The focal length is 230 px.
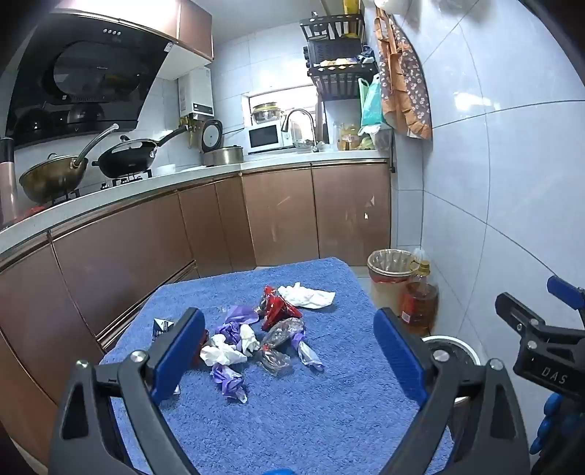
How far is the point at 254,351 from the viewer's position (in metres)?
0.364

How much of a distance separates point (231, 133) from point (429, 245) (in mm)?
1779

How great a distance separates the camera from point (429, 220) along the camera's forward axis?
918mm

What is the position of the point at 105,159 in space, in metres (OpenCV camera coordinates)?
(-0.819, -0.382, 0.691)

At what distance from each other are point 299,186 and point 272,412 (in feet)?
3.952

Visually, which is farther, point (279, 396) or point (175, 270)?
point (175, 270)

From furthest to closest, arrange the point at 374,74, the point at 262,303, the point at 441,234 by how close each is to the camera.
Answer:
the point at 374,74, the point at 441,234, the point at 262,303

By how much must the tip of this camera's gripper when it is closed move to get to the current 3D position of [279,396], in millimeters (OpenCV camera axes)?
(-13, 184, 140)

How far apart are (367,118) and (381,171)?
1.113ft

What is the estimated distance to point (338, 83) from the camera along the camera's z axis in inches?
45.20

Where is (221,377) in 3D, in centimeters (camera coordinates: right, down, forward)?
(-10.4, 20.1, 28.8)

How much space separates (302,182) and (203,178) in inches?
22.63

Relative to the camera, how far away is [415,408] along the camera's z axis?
20.4 centimetres

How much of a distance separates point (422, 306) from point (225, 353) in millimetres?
816

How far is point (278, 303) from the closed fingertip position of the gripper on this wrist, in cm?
27.9

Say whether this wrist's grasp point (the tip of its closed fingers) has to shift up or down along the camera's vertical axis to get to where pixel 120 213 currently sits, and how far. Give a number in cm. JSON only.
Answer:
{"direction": "up", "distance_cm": 13.3}

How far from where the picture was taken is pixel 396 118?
81.0 centimetres

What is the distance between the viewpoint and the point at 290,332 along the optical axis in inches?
13.70

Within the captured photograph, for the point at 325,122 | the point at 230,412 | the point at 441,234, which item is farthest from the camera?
the point at 325,122

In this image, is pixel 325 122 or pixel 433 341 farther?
pixel 325 122

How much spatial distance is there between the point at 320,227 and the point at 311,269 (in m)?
0.768

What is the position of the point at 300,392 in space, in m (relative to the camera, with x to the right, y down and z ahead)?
(0.017, 0.213, 0.275)

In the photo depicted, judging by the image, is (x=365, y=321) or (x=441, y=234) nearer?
(x=365, y=321)

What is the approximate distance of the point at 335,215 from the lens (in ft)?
4.304

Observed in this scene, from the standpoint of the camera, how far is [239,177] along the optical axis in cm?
133.8

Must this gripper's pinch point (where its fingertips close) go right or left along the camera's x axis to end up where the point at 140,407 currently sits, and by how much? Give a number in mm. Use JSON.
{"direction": "left", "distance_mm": 44}

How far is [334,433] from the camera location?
0.203 meters
